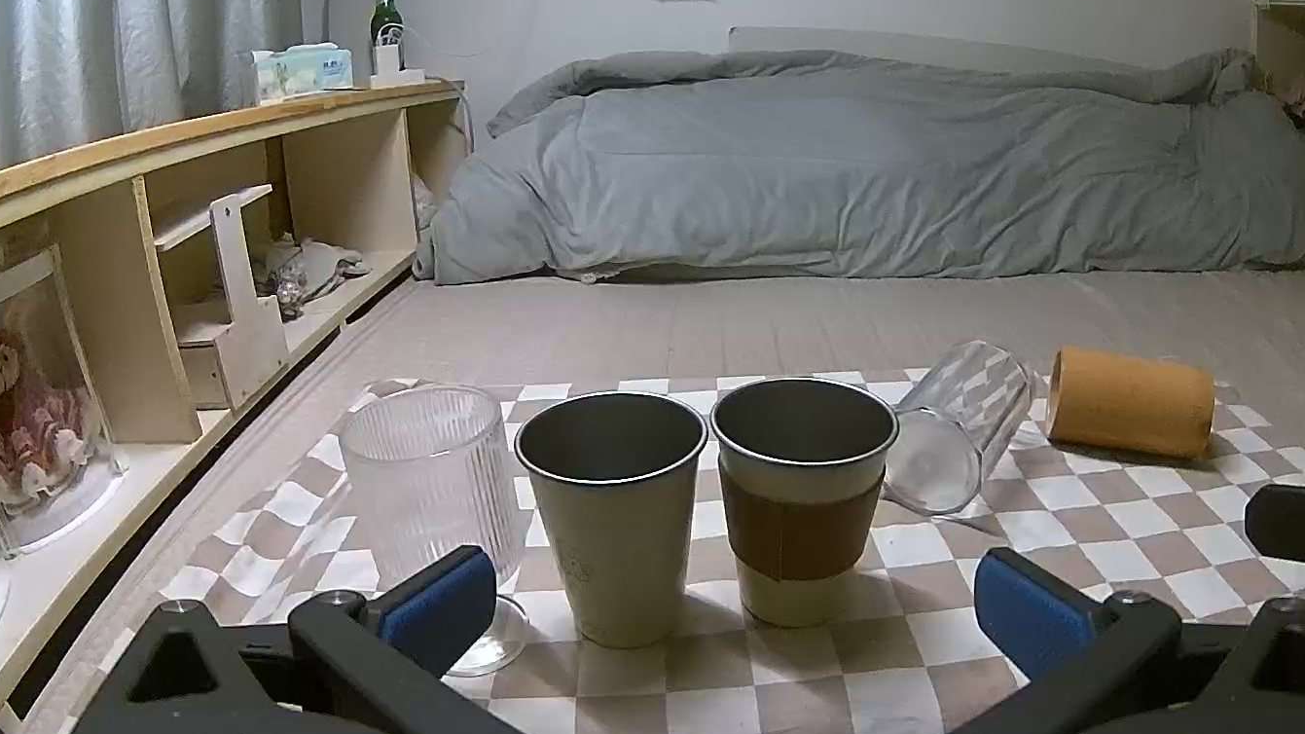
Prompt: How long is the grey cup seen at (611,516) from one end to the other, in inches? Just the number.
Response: 4.8

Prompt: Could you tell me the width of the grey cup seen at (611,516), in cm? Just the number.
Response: 6.6

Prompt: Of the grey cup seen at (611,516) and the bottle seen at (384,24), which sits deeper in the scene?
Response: bottle

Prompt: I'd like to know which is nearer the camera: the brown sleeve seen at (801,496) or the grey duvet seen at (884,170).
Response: brown sleeve

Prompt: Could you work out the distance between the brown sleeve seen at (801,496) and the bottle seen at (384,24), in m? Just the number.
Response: 1.432

